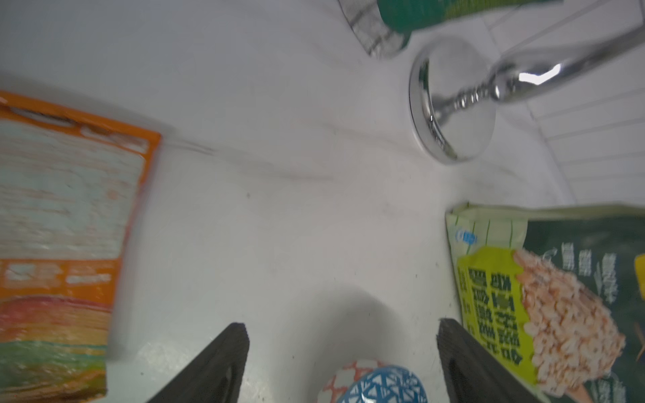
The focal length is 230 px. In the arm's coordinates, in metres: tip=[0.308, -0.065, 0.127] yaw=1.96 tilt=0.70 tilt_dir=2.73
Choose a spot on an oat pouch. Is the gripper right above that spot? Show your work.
Oat pouch: at (549, 269)
Going straight down, the gripper lands at: (262, 265)
Gap right in the picture ≈ 0.258 m
Gap up in the picture ≈ -0.016 m
Picture right, in the arm's axes = (cos(yaw), sin(yaw)) = (cos(1.96), sin(1.96)) = (-0.379, 0.925)
Picture up, in the arm's axes = (-sin(yaw), cos(yaw)) = (-0.925, -0.379)
Move = gap right × picture right + gap up × picture up = 0.258 × (-0.379, 0.925) + (-0.016) × (-0.925, -0.379) = (-0.083, 0.245) m
Goal = tip + move = (0.308, -0.065) + (-0.083, 0.245) = (0.225, 0.180) m
Distance to move = √((-0.083)² + 0.245²) = 0.259 m
Lined up (within 0.02 m)? 0.259 ≥ 0.02, so no
